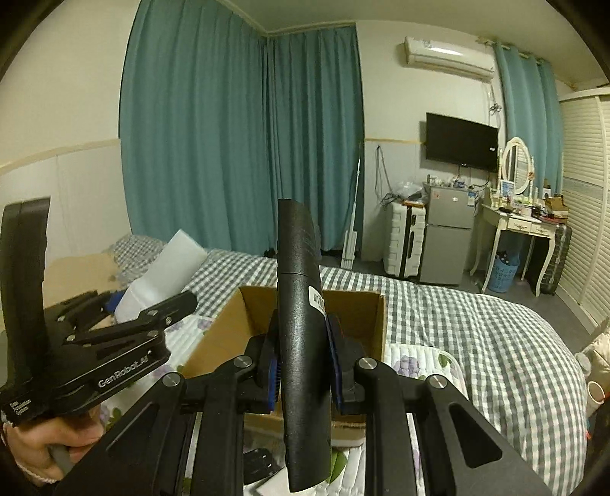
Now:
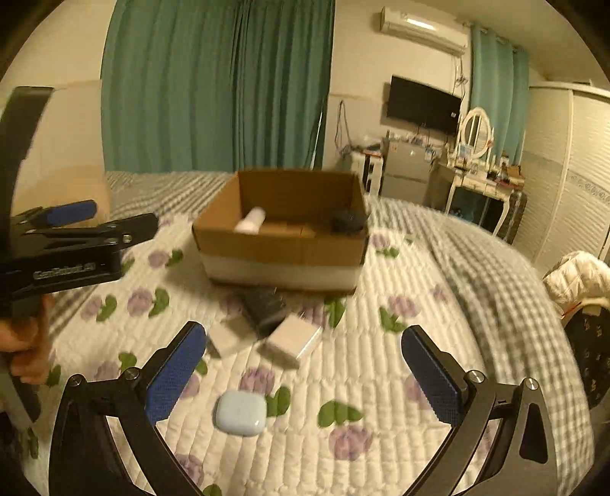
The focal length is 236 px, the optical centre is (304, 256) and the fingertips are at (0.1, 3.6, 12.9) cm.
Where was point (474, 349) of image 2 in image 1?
out of view
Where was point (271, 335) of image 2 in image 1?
[260, 486]
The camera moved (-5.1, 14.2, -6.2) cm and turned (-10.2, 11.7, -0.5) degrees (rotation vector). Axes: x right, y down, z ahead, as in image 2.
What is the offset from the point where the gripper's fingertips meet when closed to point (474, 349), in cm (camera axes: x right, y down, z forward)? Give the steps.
In image 1: out of view, so can't triangulate
Depth by eye ≈ 22.0 cm
Right of the camera ≈ 21.2 cm
Down from the camera ≈ 11.6 cm
Offset = (right, down, depth) - fingertips = (21.2, 11.6, 22.0) - (0.1, 3.6, 12.9) = (21.1, 8.0, 9.1) cm
Between the fingers? no
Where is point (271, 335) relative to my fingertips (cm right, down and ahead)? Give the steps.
In image 1: (260, 486)
Lens distortion: too large to triangulate
Depth by eye ≈ 26.5 cm
Right of the camera ≈ -4.0 cm
Down from the camera ≈ 9.3 cm
Offset = (right, down, depth) - fingertips = (-4.0, 9.3, 26.5) - (0.1, 3.6, 12.9) = (-4.1, 5.7, 13.6) cm
Between the fingers? no
